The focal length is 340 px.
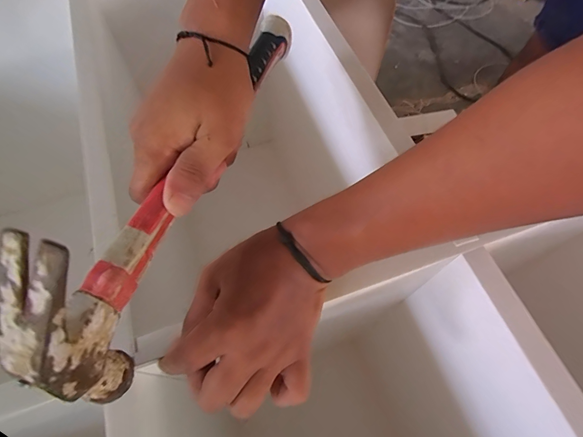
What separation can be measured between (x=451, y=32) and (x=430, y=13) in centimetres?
12.5

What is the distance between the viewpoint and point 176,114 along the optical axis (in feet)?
0.664

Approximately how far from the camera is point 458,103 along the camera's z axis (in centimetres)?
108.9

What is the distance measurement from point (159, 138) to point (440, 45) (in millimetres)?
1344

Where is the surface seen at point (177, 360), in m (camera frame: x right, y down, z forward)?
(-0.071, 0.088, 0.212)

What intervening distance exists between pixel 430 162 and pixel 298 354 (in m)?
0.148

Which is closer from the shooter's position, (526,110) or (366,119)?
(526,110)

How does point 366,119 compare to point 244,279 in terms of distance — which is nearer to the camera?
point 244,279

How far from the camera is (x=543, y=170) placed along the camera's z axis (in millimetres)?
157

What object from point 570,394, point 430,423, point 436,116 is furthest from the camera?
point 436,116

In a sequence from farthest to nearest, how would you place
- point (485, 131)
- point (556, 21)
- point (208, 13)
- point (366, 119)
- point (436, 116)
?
point (436, 116) > point (556, 21) > point (366, 119) > point (208, 13) > point (485, 131)

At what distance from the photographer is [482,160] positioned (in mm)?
168

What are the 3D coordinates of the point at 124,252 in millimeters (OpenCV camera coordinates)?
(-93, 19, 190)

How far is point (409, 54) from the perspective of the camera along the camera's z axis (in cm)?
120.5

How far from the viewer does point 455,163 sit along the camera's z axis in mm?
177

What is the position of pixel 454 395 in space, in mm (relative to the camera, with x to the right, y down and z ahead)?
(318, 347, 685)

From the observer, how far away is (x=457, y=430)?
2.121 feet

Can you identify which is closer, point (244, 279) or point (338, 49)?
point (244, 279)

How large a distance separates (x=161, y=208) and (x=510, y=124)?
19.0 cm

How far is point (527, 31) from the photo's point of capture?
1.245 meters

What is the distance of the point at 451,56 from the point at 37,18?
3.871 ft

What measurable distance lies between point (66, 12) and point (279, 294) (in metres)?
0.626

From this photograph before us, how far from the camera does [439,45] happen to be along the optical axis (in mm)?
1249
